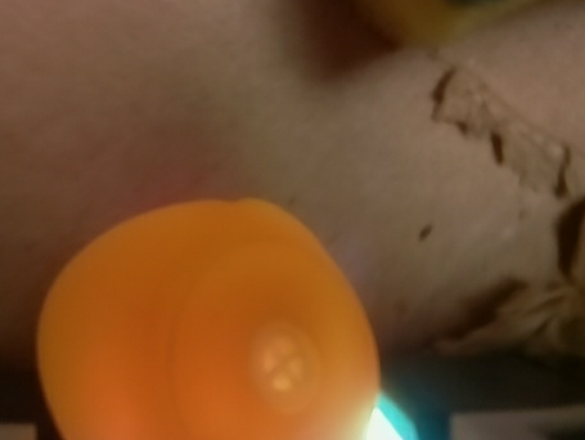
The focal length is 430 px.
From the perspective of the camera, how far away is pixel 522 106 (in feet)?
0.183

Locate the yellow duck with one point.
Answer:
(206, 377)

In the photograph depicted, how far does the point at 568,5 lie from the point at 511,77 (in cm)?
1.2

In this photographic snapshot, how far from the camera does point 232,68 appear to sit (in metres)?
0.049

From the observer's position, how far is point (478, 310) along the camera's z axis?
0.207ft

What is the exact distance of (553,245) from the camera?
0.061 metres

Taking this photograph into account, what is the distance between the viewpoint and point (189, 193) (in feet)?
0.170

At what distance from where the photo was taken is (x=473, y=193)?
5.8cm

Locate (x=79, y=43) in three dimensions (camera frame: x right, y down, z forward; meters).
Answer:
(-0.024, -0.020, 0.045)

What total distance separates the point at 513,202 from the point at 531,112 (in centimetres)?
1.1

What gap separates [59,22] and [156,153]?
0.018m

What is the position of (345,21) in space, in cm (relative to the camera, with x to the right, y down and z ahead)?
(0.6, -2.3, 5.0)

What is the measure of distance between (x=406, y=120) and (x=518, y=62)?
0.050 feet

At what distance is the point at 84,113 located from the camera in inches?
1.85

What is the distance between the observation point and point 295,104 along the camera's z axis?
52 mm
